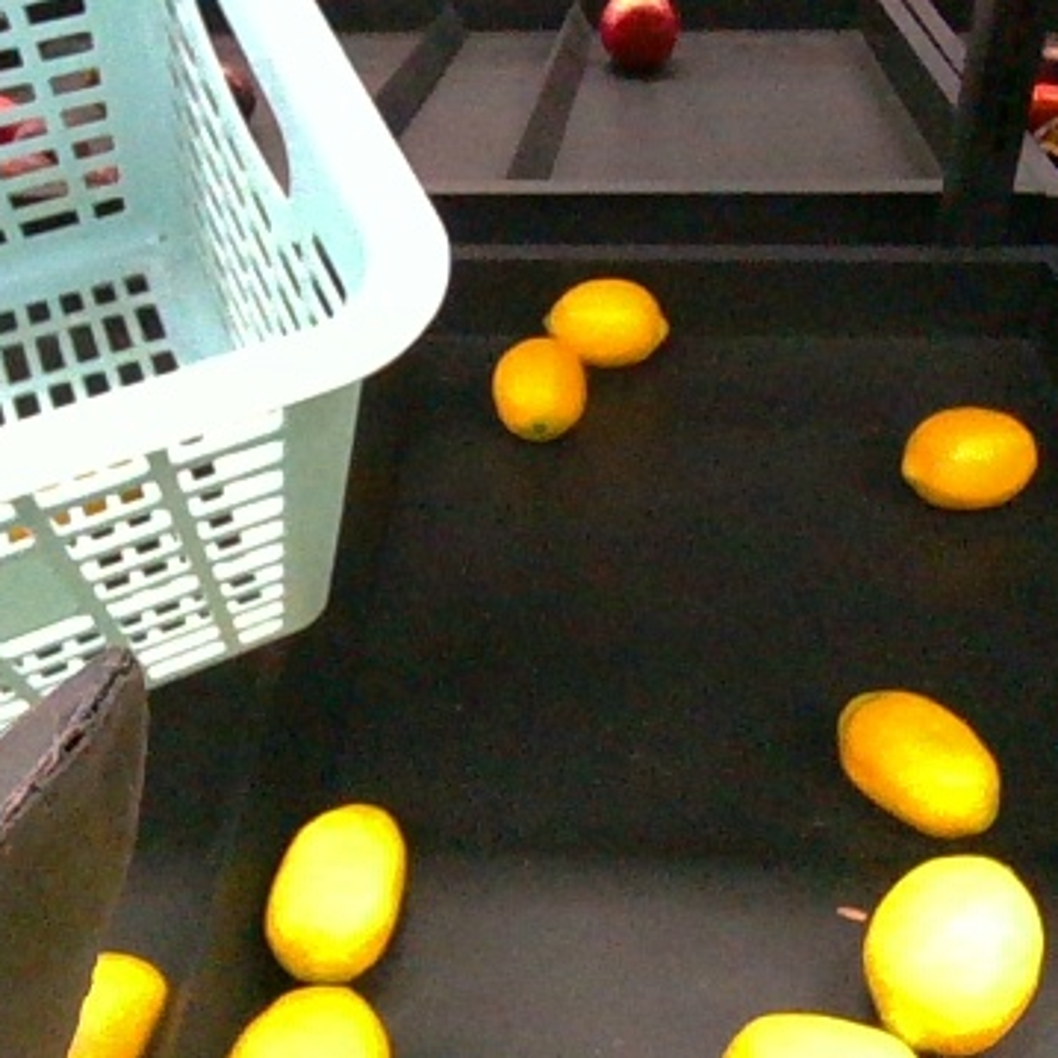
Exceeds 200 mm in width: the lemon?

no

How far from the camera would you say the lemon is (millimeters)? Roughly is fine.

466

